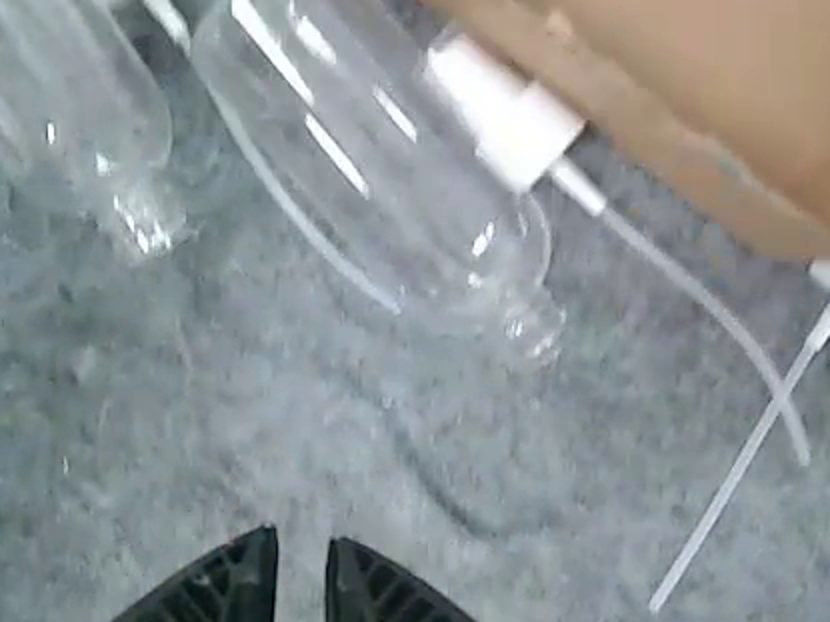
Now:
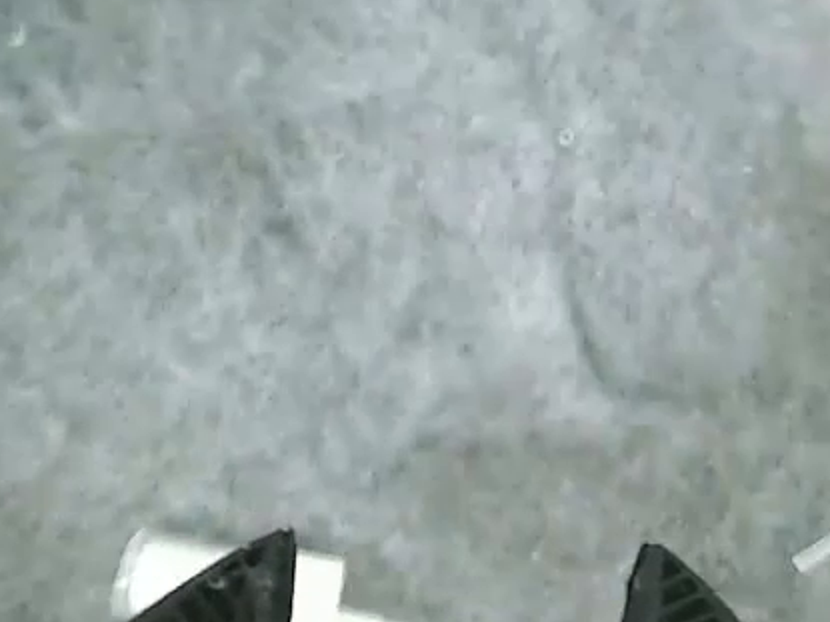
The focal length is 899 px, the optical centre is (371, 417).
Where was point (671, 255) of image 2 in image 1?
[483, 442]
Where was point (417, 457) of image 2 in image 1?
out of view
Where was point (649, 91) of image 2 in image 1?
[423, 361]
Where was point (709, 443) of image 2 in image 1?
[568, 545]
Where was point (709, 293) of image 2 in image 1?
[518, 455]
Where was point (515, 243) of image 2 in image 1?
[386, 472]
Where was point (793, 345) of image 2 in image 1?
[587, 465]
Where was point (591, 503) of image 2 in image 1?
[511, 612]
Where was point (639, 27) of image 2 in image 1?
[400, 331]
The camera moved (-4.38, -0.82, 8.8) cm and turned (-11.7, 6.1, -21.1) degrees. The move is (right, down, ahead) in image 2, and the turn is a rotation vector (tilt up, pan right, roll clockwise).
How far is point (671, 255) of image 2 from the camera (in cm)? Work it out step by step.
Same point in image 1: (483, 442)
Lens distortion: small
Corrected for the turn = (483, 442) rotated by (11.7, -6.1, 21.1) degrees = (406, 283)
Parallax in x = 406 - 671 = -265 px
Pixels from centre = 406 - 371 = 35 px
Depth = (focal length * move right - pixels from centre * move ahead) / parallax = (899 * (-4.38) - 35 * 8.8) / (-265) = (-3937.62 - 308) / (-265) = -4245.62 / (-265) = 16.0 cm
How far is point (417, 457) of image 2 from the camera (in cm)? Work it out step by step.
Same point in image 1: out of view, so can't triangulate
Estimated depth ≈ 17.5 cm
